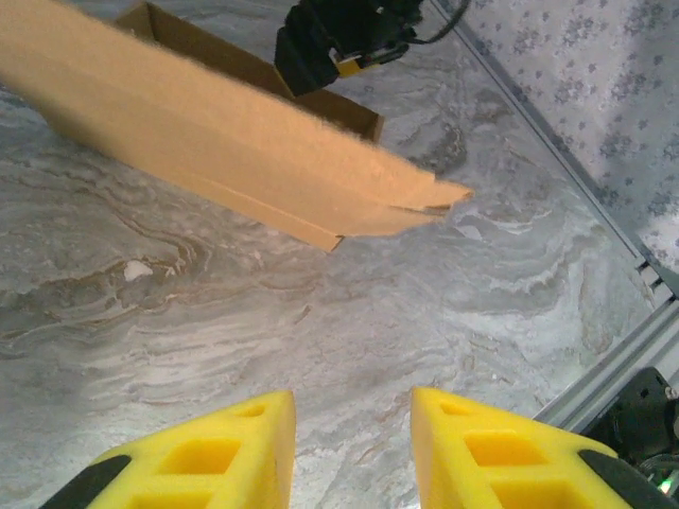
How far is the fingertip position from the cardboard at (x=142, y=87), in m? 0.175 m
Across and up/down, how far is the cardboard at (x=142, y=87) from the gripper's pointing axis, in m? left 0.095 m, up 0.060 m
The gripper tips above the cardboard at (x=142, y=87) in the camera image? no
